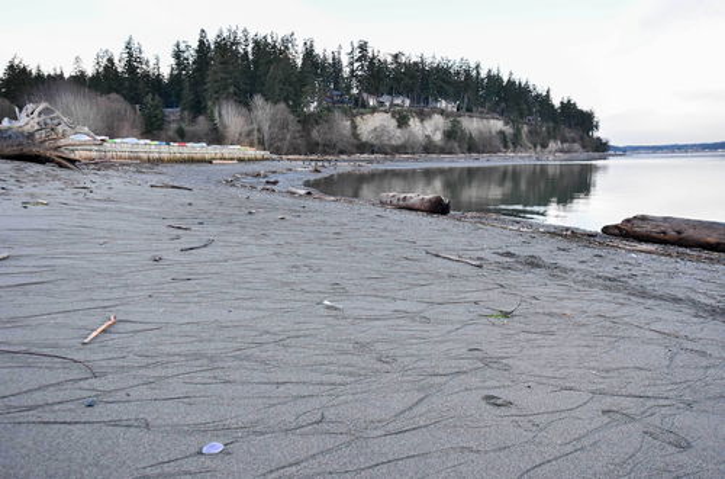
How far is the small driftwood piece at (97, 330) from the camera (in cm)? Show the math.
Edges: (83, 344), (116, 316)
Real size ~ 29.0 cm
Size in the image = sqrt((116 - 83)**2 + (344 - 316)**2) = 43 px
Focal length ~ 440 px
Distance from the camera = focal length * real size / size in the image = 440 * 29.0 / 43 = 296.7 cm
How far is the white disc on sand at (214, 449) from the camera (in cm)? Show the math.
Edges: (200, 449), (225, 446)
Real size ~ 10.8 cm
Size in the image = sqrt((225 - 200)**2 + (449 - 446)**2) = 25 px
Distance from the camera = focal length * real size / size in the image = 440 * 10.8 / 25 = 190.1 cm
